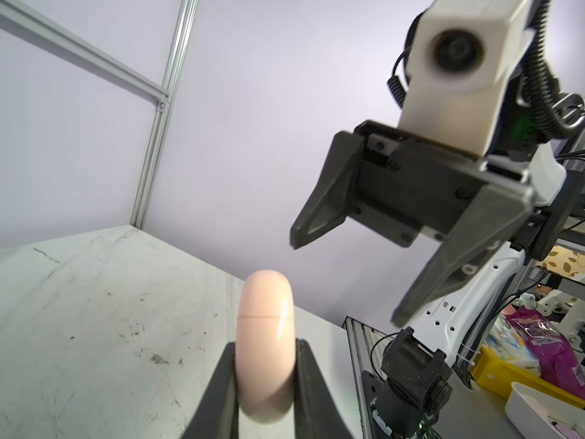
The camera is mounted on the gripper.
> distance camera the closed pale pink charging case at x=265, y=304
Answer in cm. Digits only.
8.3
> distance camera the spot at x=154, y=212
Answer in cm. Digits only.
78.0
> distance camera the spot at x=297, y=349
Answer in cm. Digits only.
8.8
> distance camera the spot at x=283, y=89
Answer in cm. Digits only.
68.6
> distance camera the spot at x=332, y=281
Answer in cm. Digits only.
74.3
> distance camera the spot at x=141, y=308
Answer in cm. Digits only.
43.2
